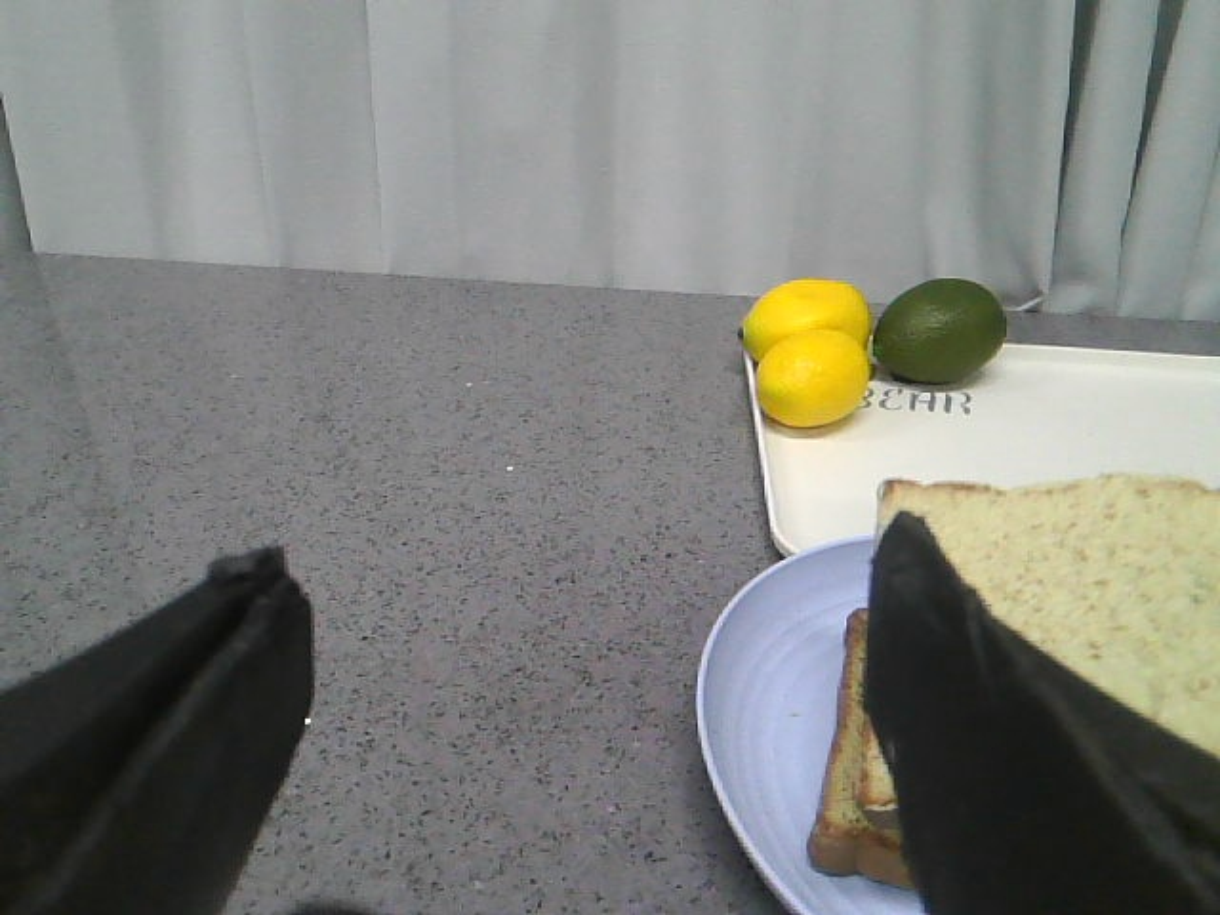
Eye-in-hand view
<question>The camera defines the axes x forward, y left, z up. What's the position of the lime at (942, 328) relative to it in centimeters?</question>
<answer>(58.8, -20.7, 5.4)</answer>
